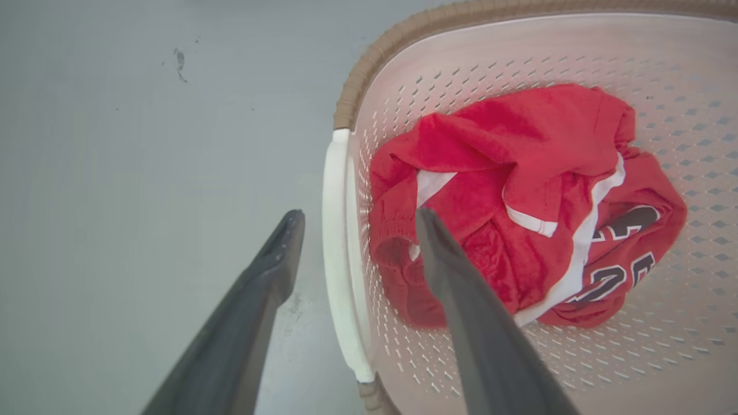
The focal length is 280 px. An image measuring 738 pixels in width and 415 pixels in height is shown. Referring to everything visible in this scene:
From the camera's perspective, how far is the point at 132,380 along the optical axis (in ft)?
0.99

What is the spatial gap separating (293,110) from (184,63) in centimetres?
14.1

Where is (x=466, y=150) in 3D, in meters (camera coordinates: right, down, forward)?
(0.083, -0.040, 0.233)

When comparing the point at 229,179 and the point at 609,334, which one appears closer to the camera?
the point at 609,334

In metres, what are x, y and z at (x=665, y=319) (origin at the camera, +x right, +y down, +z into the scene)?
(0.246, 0.099, 0.215)

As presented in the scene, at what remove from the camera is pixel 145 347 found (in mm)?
302

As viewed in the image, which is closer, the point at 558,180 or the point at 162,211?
the point at 558,180

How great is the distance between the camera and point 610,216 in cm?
24.0

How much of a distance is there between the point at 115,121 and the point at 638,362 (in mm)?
545

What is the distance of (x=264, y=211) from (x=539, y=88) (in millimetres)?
278

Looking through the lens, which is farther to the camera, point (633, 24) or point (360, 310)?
point (633, 24)

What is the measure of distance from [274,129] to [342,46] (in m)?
0.12

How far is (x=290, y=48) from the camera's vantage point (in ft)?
1.01

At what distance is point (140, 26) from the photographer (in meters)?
0.32

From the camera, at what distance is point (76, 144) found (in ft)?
1.04

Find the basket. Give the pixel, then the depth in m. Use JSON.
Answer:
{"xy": [519, 52], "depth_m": 0.179}

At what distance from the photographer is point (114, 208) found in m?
0.31

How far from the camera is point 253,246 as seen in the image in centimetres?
30.0
